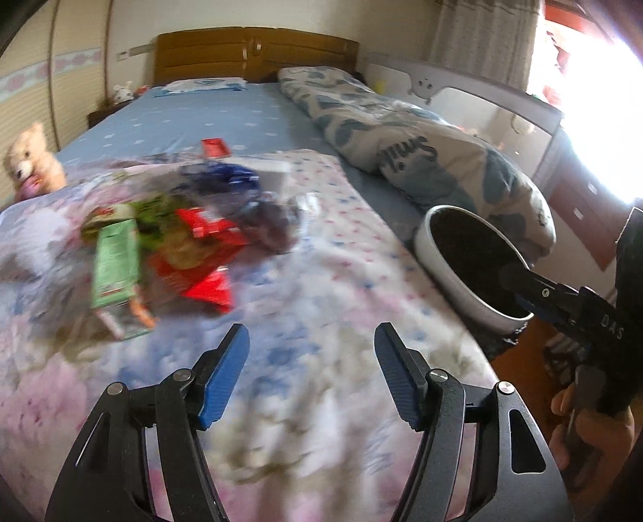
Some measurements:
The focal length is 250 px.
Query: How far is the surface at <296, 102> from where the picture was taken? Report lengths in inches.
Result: 42.9 inches, roughly.
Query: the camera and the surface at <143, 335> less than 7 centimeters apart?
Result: No
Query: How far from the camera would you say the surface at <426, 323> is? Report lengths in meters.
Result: 0.194 meters or so.
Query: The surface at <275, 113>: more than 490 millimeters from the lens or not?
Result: Yes
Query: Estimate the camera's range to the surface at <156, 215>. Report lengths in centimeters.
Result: Looks like 20.9 centimeters.
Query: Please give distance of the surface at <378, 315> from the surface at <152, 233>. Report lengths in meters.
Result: 0.221 meters
